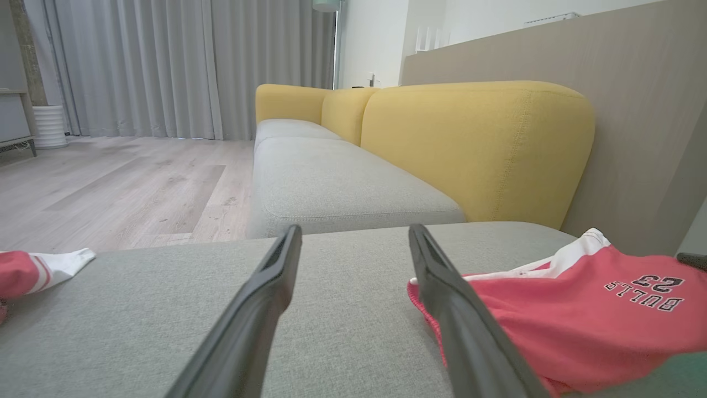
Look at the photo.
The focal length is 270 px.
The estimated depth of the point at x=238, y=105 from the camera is 3.26 metres.
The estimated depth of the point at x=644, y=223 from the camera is 0.65 metres.
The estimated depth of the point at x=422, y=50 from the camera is 1.76 metres.
